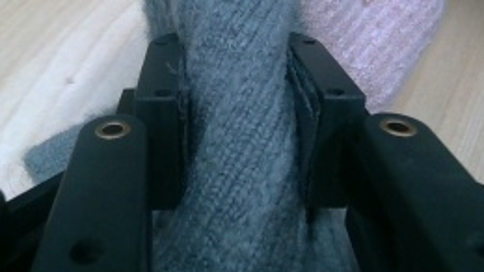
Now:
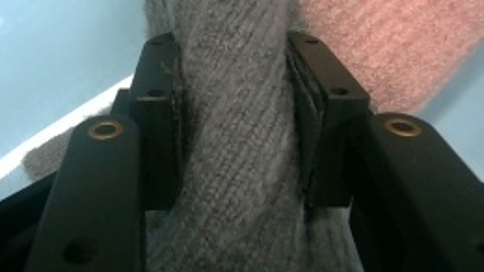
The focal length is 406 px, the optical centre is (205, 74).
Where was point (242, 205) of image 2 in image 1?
moved
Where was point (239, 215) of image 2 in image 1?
moved
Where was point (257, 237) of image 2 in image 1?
moved
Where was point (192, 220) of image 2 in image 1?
moved
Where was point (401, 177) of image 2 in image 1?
on the gripper
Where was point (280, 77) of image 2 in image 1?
moved
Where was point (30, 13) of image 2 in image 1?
out of view
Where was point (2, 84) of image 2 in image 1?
out of view
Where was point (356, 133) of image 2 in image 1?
on the gripper
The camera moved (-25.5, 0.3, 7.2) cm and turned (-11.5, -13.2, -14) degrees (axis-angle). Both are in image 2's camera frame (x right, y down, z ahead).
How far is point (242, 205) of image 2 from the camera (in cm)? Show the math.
Same point in image 1: it moved, so can't triangulate
Estimated depth ~ 8.2 cm
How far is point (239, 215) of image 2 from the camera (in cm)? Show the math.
Same point in image 1: it moved, so can't triangulate
Estimated depth ~ 8.1 cm
